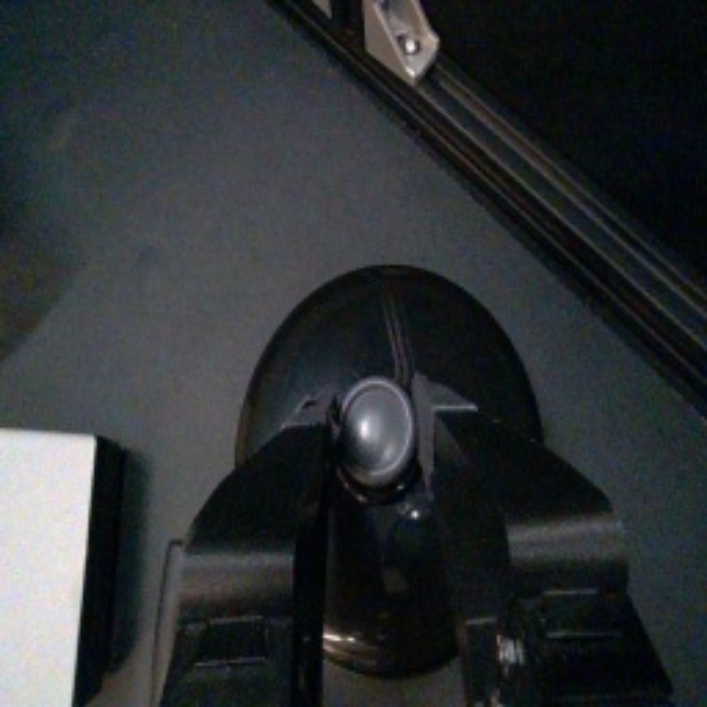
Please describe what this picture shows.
The picture shows a black gripper positioned over a round, glossy black object with a grey knob-like part on a dark grey surface, with a white-topped object to one side and a dark metal rail in the upper corner.
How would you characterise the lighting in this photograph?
Dim and uneven
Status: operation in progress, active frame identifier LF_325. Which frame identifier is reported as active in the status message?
The active frame identifier is LF_325.
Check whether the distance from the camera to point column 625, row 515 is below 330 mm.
Yes
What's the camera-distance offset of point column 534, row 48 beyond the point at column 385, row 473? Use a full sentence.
Measured from the camera, point column 534, row 48 sits behind the point at column 385, row 473 by 33 mm.
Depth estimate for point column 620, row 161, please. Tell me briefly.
The camera depth at point column 620, row 161 is 158 mm.
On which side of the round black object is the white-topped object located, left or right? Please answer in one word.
Left
